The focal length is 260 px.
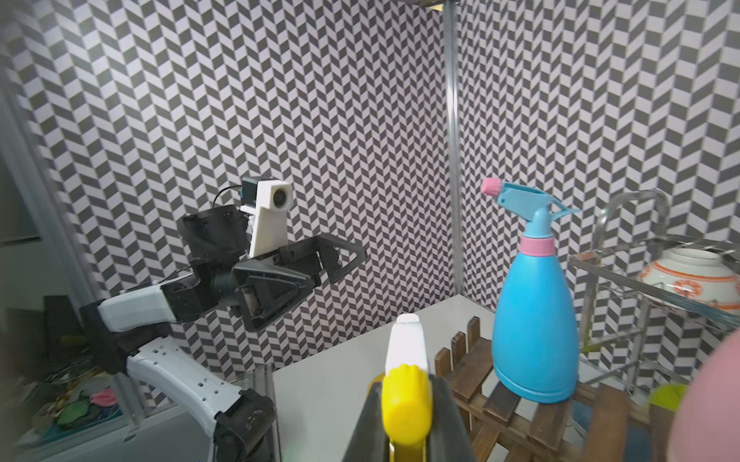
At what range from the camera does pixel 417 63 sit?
0.796m

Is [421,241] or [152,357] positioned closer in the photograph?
[152,357]

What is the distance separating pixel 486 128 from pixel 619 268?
1.490 feet

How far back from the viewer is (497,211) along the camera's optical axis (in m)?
0.767

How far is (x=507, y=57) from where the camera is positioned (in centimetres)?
65.2

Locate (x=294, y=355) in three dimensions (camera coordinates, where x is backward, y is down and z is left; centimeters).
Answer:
(-79.8, 33.6, 27.5)

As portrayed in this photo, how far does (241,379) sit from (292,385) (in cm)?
15.8

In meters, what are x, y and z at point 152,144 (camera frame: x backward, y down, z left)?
(-0.558, -0.192, 0.501)

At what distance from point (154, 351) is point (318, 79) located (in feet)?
2.145

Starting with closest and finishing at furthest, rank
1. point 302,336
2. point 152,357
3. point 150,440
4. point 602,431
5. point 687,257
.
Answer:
point 602,431, point 687,257, point 152,357, point 150,440, point 302,336

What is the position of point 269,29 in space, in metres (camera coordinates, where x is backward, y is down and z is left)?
(-0.610, -0.464, 0.271)

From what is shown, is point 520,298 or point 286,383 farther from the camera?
point 286,383

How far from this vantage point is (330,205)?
30.07 inches

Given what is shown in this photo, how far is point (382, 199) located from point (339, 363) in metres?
0.473

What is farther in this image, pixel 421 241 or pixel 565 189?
pixel 421 241

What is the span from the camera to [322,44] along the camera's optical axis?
66.9 centimetres

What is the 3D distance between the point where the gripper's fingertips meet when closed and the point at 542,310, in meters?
0.189

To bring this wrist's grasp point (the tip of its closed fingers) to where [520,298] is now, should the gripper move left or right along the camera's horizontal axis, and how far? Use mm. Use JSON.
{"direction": "right", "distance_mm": 119}

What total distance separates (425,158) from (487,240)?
325 mm

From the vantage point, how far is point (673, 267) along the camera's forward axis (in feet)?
1.187

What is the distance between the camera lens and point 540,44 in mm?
581

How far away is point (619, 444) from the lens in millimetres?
205

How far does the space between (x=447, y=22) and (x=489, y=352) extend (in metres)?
0.886

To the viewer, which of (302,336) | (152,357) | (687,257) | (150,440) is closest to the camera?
(687,257)

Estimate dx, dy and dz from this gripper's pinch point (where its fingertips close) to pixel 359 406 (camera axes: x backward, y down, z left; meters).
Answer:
(-0.489, 0.301, 0.059)

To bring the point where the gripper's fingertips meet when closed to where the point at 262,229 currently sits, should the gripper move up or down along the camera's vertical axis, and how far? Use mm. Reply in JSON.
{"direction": "up", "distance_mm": 61}

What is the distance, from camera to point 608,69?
0.485m
